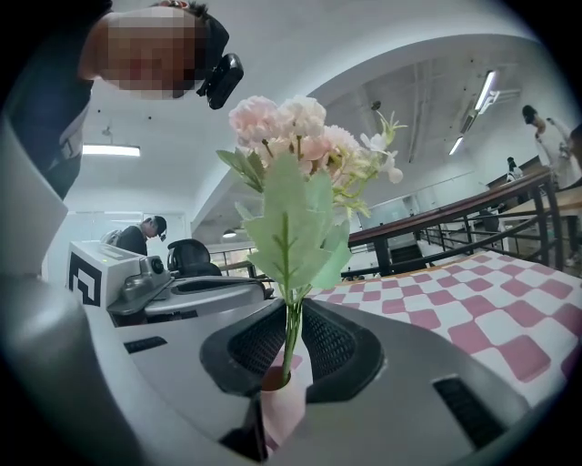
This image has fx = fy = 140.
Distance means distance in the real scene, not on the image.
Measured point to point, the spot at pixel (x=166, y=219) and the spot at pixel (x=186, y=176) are 136.9 centimeters apart.
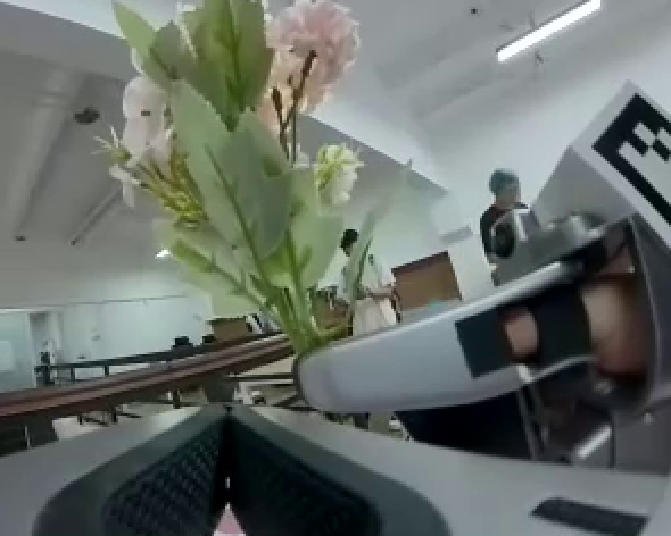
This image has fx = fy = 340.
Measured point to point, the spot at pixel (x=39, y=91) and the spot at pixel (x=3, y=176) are 175.5 centimeters apart.
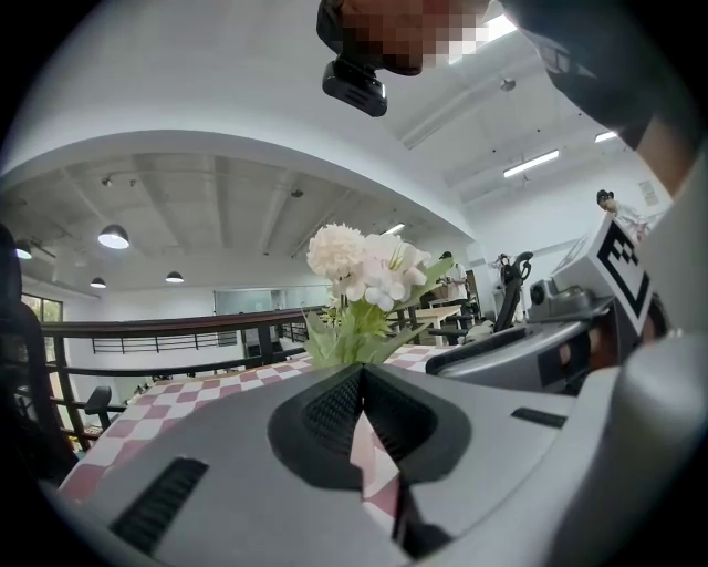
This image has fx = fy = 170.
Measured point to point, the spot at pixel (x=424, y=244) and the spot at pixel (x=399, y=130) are 379.7 centimeters apart.
